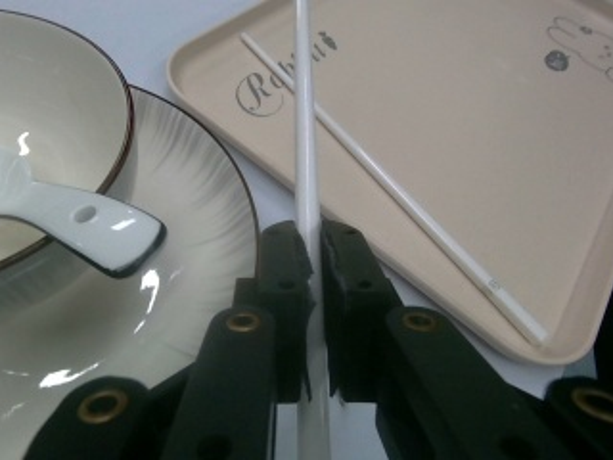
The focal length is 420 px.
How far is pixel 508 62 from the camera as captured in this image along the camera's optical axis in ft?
1.09

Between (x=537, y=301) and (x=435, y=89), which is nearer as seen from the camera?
(x=537, y=301)

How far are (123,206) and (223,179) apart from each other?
87 mm

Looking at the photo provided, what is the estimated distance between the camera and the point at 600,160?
295 mm

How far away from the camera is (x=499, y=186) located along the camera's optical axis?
25.9 centimetres

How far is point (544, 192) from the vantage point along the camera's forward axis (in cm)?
26.6

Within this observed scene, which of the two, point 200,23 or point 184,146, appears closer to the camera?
point 184,146

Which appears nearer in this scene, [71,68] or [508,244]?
[71,68]

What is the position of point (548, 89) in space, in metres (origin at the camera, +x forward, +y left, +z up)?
(0.325, -0.179, 0.105)

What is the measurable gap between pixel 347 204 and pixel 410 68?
0.13 m

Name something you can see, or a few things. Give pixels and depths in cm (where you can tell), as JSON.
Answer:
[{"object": "white chopstick", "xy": [303, 115]}, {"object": "beige rabbit tray", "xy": [483, 123], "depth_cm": 28.5}, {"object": "white spoon", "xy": [29, 204], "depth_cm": 10.6}, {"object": "white plate", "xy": [192, 225], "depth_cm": 18.5}]

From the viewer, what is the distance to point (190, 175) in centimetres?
19.1

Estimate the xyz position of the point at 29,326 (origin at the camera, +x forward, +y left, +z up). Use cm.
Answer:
(14.9, 10.6, -3.7)

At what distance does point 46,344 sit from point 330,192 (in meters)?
0.15

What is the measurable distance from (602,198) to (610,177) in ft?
0.07

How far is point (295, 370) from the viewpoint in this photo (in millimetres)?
79

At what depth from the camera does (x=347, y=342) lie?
7.8 cm

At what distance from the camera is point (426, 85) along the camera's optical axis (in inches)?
11.45
